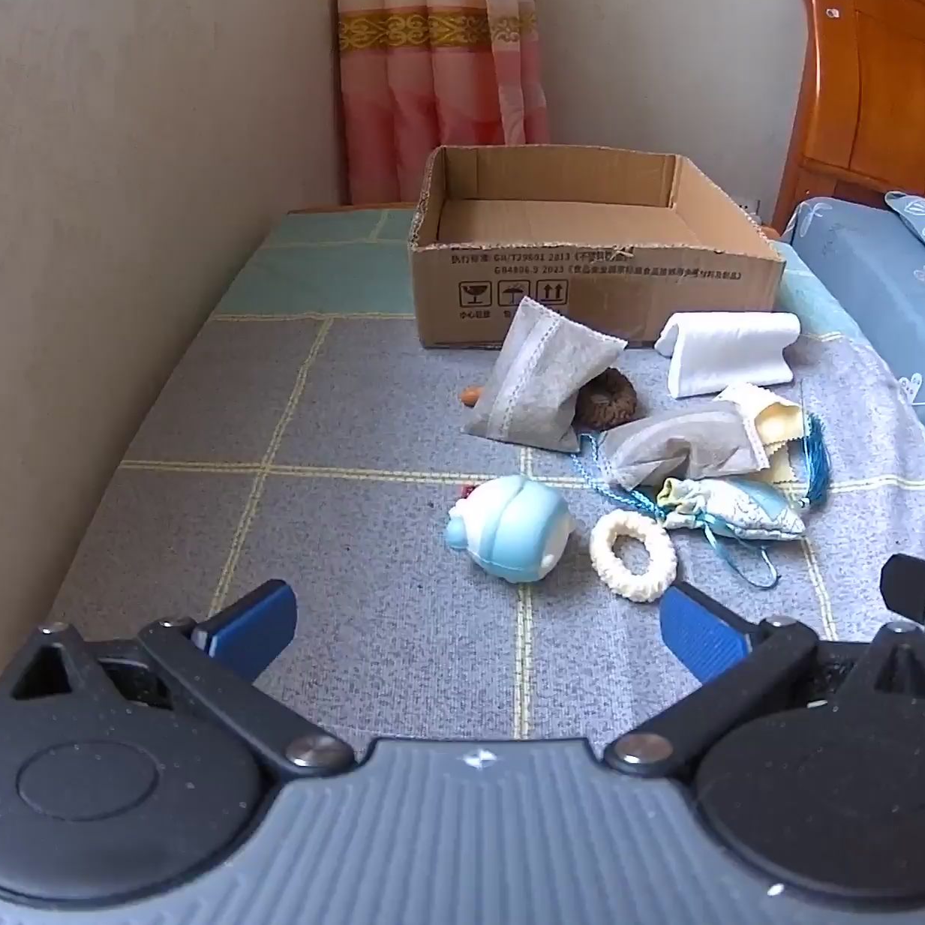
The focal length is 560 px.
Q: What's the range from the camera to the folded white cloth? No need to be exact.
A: 32 cm
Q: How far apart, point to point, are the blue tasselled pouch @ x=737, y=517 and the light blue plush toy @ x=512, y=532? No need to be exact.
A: 11 cm
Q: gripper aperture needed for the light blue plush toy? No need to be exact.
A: 5 cm
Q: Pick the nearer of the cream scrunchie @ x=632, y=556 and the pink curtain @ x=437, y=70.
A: the cream scrunchie
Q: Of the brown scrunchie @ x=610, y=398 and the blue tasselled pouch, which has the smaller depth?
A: the blue tasselled pouch
